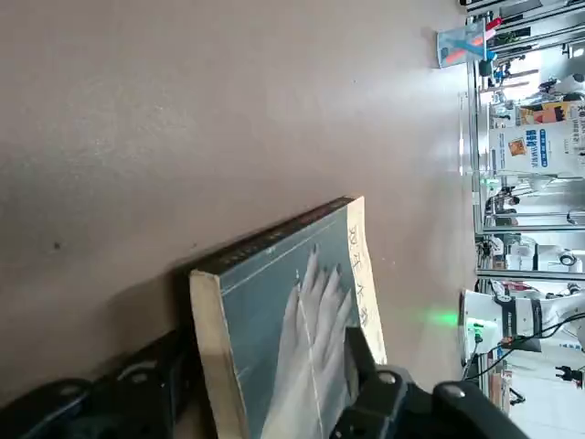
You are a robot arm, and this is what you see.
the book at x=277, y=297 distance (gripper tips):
0.02 meters
